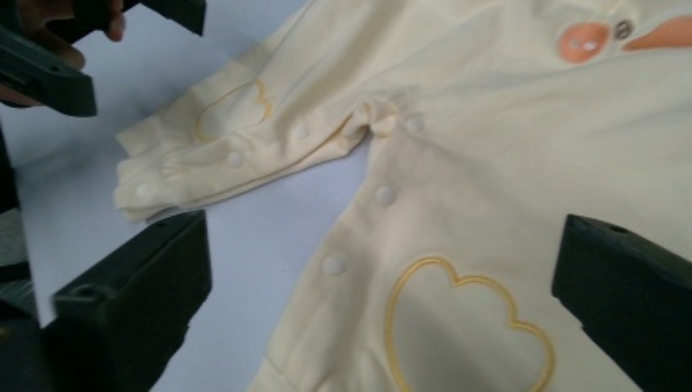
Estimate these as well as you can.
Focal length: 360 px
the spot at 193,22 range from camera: 223mm
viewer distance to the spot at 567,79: 184mm
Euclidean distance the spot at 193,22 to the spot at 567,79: 221mm
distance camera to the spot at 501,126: 183mm
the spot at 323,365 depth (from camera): 137mm
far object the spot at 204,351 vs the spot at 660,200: The spot at 204,351
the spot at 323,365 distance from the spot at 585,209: 131mm
